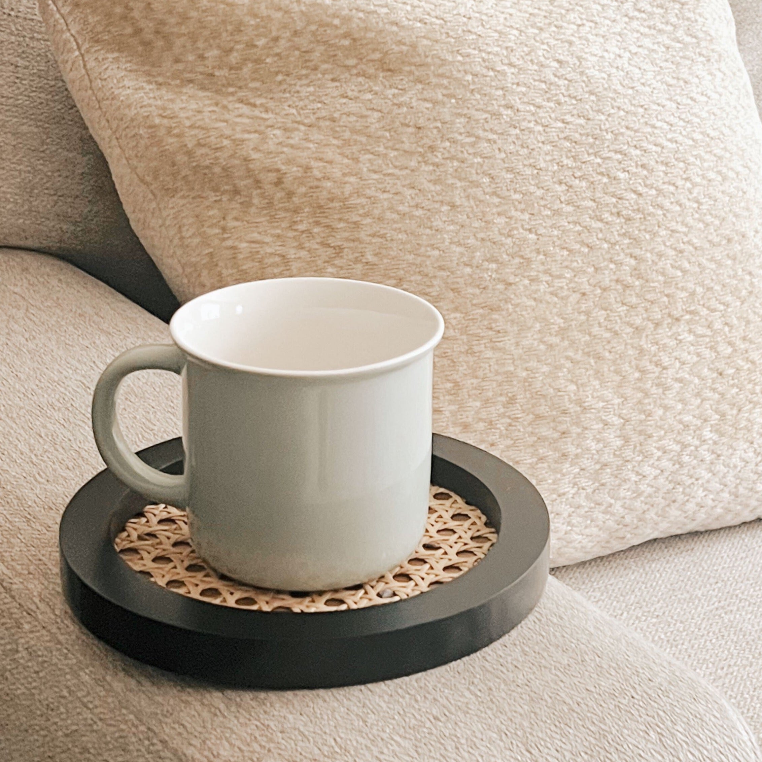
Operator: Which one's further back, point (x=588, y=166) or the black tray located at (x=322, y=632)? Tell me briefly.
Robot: Point (x=588, y=166) is farther.
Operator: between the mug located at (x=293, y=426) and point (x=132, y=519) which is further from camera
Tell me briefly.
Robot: Point (x=132, y=519), by depth.
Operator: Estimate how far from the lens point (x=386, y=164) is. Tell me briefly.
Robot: Maybe 0.668 meters.
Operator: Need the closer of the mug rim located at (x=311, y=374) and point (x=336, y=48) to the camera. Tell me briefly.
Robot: Should be the mug rim located at (x=311, y=374).
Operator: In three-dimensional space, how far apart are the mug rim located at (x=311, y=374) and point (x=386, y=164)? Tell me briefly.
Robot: Around 0.220 meters, point to point.
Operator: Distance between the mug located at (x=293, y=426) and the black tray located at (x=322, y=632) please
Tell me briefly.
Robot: Roughly 0.070 meters.
